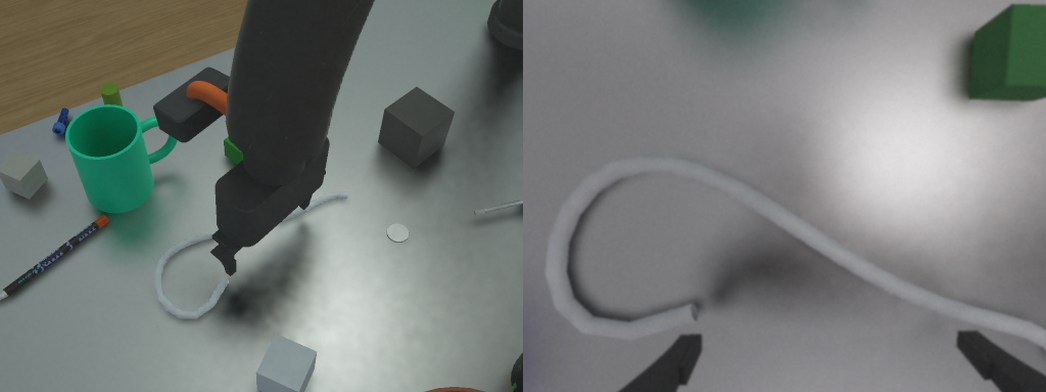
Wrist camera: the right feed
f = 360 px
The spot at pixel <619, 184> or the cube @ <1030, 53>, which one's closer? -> It looks like the cube @ <1030, 53> is nearer.
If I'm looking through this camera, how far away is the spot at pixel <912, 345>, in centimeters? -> The depth is 14.2 centimeters.
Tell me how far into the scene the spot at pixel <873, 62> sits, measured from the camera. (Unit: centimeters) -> The camera is 13.2 centimeters from the spot at pixel <873, 62>.
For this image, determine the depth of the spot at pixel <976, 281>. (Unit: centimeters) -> I'd say 13.8 centimeters.
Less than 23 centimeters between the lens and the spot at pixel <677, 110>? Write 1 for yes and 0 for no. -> 1
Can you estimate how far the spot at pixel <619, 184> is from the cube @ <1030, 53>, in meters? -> About 0.148 meters apart.
